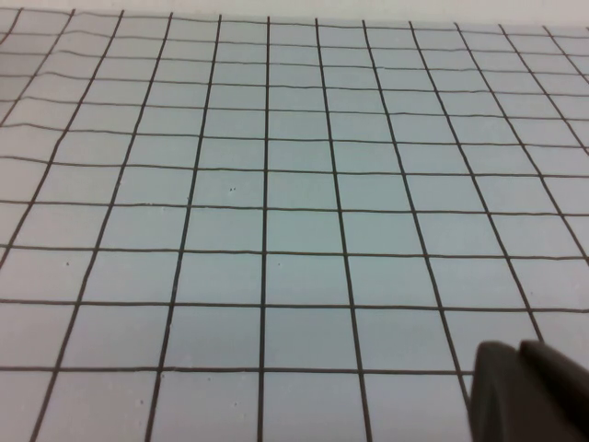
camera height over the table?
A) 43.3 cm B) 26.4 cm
B
